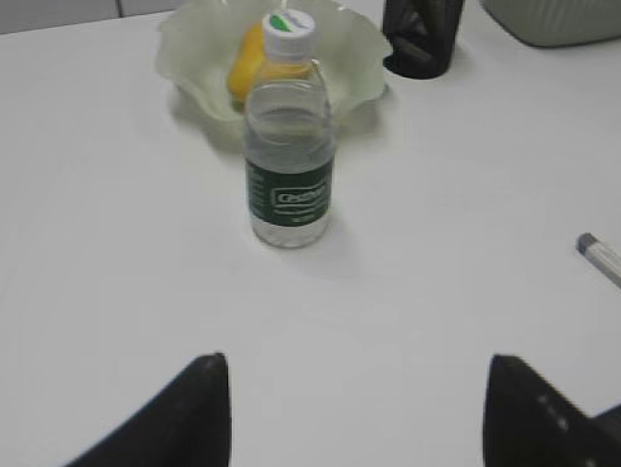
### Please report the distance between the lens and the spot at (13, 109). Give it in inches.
It's 22.1 in away.

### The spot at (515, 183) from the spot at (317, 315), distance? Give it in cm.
Around 22.3 cm.

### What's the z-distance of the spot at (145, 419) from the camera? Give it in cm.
Estimated at 9.3 cm.

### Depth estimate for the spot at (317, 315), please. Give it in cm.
Its depth is about 42.3 cm.

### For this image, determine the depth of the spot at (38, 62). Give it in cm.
The camera is 61.2 cm from the spot at (38, 62).

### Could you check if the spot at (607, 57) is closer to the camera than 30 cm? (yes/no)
No

